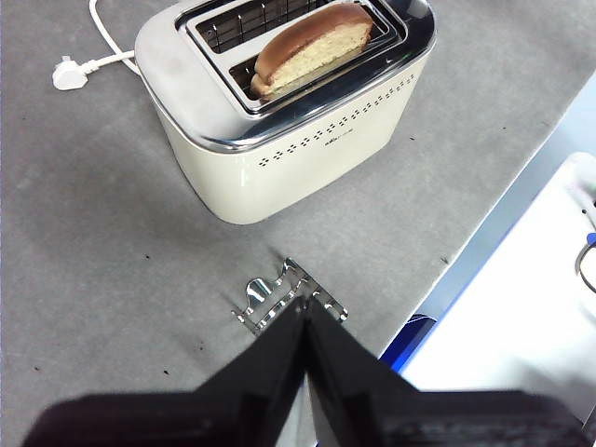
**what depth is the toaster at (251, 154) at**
approx. 32 centimeters

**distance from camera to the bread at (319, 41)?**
approx. 31 centimeters

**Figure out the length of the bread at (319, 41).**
approx. 10 centimeters

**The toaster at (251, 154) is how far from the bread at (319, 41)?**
approx. 10 centimeters

